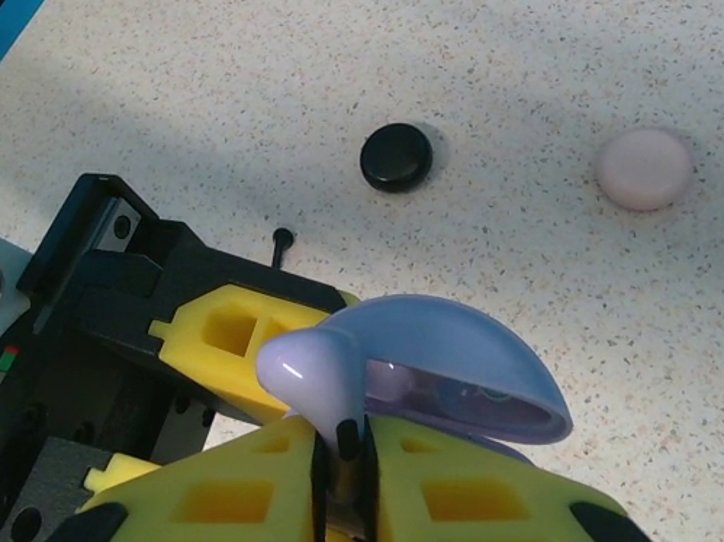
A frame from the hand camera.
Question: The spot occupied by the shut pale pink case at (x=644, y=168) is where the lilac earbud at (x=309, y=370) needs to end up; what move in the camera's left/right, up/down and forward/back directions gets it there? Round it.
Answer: right: 18 centimeters / up: 6 centimeters / forward: 24 centimeters

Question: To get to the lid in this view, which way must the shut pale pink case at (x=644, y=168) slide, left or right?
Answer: left

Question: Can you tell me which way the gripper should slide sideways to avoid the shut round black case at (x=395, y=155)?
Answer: left

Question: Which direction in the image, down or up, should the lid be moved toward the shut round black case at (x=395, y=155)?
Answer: up

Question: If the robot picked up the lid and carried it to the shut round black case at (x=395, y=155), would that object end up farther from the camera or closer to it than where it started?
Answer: farther

